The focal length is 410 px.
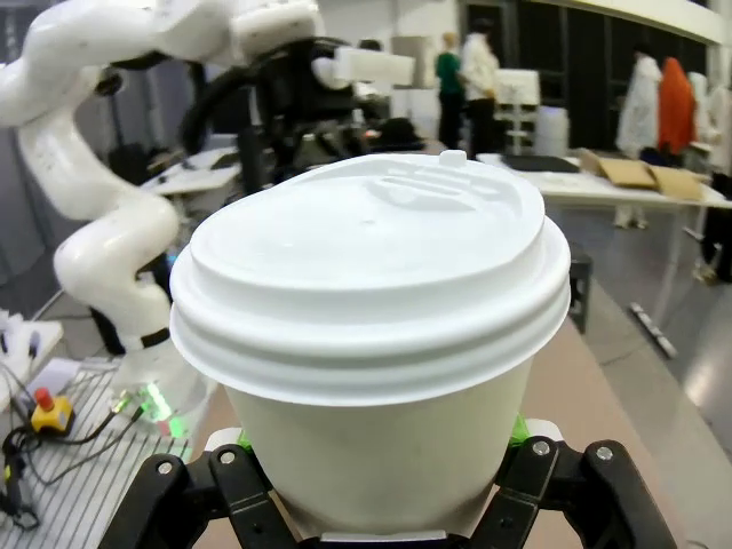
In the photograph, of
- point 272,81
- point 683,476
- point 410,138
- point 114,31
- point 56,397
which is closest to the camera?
point 272,81

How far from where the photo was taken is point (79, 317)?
2625 mm

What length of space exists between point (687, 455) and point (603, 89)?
19.985 ft

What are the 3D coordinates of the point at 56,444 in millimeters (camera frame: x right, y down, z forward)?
(-637, 331, 643)

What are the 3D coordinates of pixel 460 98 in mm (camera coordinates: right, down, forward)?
(1005, -1969, 4088)

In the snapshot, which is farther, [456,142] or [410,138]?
[456,142]

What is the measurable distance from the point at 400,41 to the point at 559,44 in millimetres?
2457

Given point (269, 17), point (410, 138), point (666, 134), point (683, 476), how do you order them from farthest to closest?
point (666, 134), point (410, 138), point (683, 476), point (269, 17)

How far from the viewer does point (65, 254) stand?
0.502 m

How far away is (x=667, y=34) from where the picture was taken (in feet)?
15.491

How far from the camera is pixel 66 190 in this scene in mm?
515

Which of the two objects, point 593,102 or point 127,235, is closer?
point 127,235

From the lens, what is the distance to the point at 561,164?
1686mm

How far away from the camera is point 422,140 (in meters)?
1.984

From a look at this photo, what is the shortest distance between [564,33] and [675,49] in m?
2.227

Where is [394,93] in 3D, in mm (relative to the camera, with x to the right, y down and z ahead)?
(407, -2783, 5678)

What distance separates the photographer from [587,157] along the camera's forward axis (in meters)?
1.569

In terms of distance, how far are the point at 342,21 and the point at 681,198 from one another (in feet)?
17.809

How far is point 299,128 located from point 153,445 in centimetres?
64.3

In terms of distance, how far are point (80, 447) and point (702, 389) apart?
8.009 feet

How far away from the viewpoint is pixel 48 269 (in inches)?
128.49

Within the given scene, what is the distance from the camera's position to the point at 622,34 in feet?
16.050
